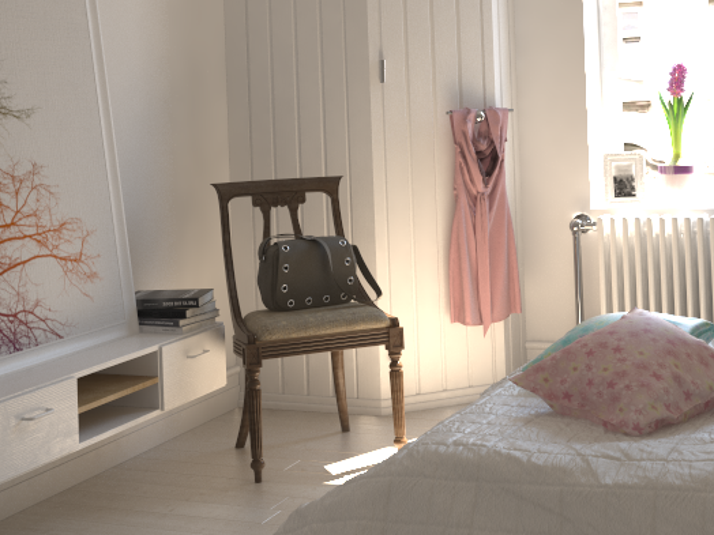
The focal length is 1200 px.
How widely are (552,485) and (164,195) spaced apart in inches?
98.6

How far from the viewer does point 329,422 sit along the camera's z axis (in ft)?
14.7

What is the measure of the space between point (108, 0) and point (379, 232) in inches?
50.5

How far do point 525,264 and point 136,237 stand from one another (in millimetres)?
1616

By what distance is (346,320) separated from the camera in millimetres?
3904

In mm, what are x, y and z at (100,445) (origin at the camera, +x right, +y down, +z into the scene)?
(-813, 556, 4034)

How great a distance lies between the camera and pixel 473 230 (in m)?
4.54

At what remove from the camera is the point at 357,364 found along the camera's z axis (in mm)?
4572

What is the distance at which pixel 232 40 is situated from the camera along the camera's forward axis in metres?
4.62

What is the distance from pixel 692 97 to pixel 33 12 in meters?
2.62

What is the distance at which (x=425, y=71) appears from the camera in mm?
4468

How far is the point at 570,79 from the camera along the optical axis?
4729 mm

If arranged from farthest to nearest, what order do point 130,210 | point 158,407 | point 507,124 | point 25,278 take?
point 507,124, point 130,210, point 158,407, point 25,278

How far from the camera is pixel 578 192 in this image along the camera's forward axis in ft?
15.7

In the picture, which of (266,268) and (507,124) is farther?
(507,124)

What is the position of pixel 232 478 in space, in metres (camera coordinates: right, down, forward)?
(-0.38, 0.64, 3.90)

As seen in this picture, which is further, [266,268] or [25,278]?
[266,268]

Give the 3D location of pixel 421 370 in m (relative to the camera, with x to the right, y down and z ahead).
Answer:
(0.24, 0.38, 4.59)

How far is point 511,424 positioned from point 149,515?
1.55 m

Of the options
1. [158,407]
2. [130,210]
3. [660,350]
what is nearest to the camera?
[660,350]

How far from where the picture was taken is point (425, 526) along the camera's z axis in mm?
2181

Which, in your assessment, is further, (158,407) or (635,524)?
(158,407)

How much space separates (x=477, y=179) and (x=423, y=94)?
38cm
